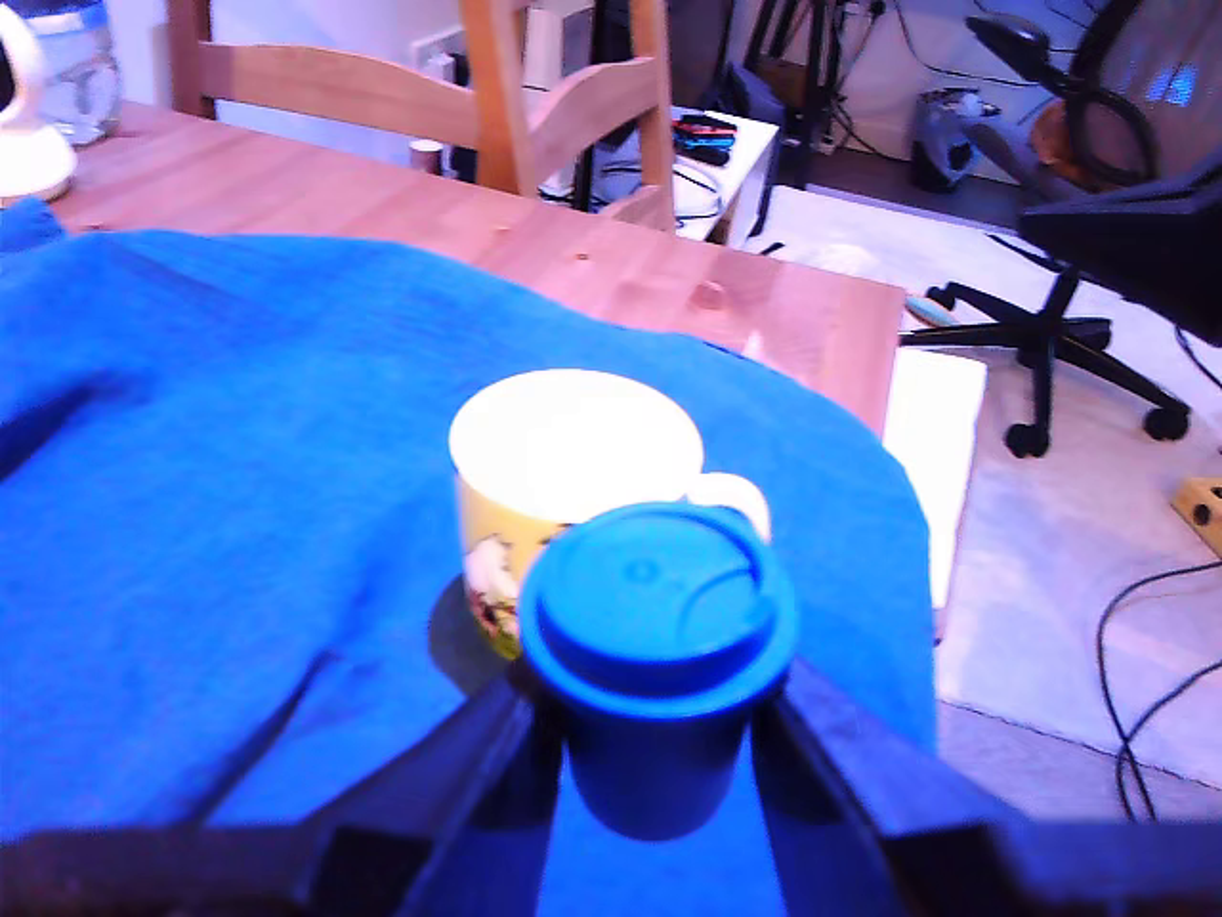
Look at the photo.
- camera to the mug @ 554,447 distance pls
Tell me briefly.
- The range from the camera to the mug @ 554,447 is 287 mm.
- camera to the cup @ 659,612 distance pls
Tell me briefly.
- The range from the camera to the cup @ 659,612 is 98 mm.
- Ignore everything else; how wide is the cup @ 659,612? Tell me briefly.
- Side to side, the width of the cup @ 659,612 is about 30 mm.
